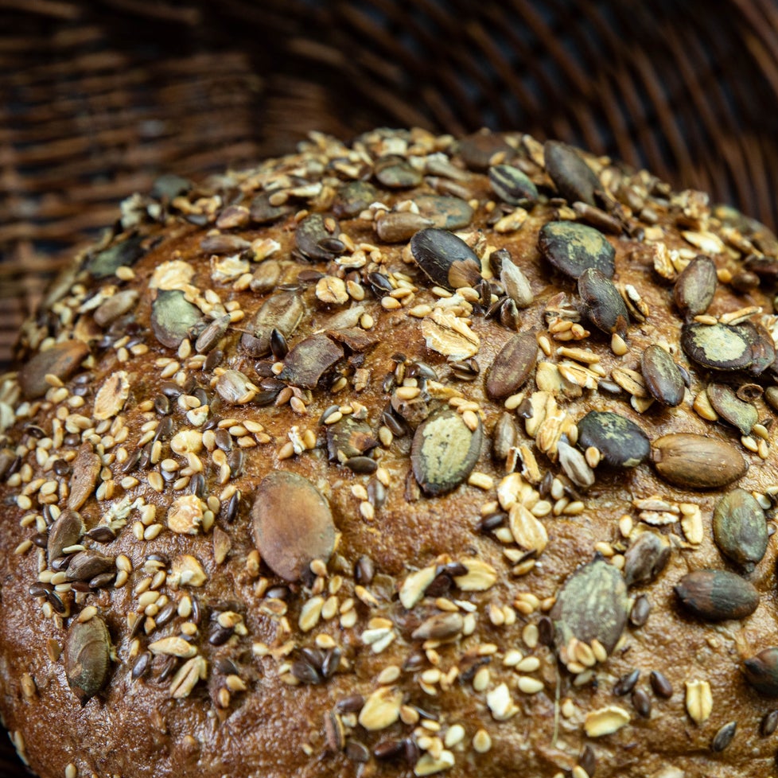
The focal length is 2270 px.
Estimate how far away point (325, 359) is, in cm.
30.8
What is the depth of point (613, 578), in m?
0.294
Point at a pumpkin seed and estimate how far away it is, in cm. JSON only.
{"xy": [292, 524], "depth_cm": 29.5}
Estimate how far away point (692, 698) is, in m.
0.294
